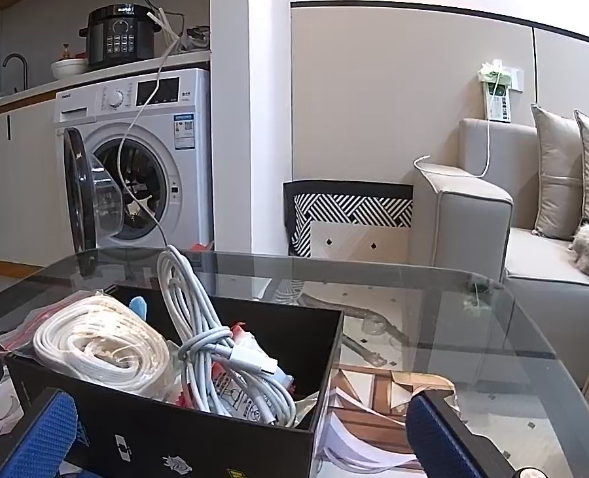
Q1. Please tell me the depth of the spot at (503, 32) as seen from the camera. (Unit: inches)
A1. Roughly 53.1 in.

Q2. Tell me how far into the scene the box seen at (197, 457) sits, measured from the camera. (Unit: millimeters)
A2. 160 mm or so.

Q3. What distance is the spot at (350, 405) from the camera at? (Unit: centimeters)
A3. The depth is 27.2 cm.

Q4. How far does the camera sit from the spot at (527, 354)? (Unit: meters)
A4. Looks like 0.349 m.

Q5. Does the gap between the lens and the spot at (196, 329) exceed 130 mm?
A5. Yes.

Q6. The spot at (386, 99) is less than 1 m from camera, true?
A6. No.

